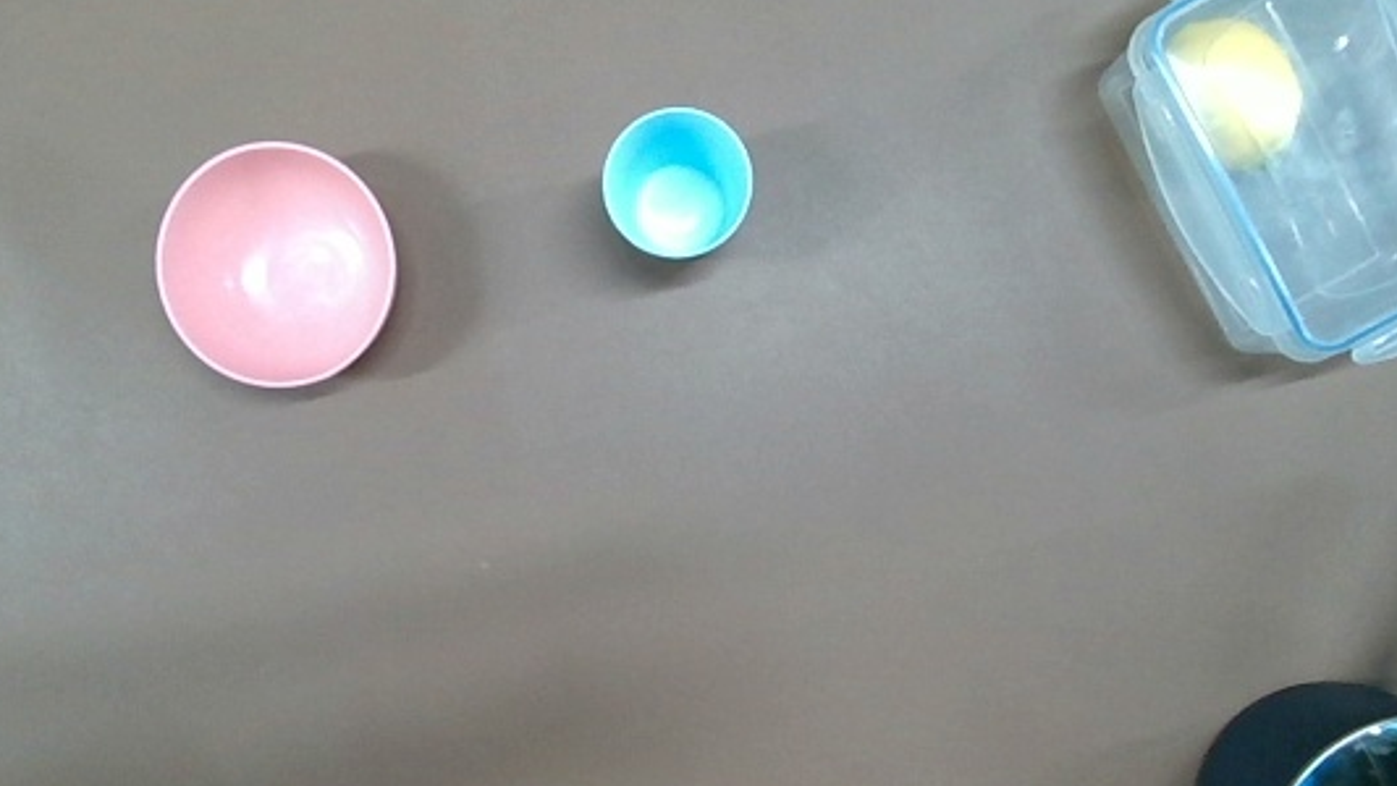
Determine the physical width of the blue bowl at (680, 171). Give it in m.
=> 0.08m
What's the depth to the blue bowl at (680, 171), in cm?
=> 59cm
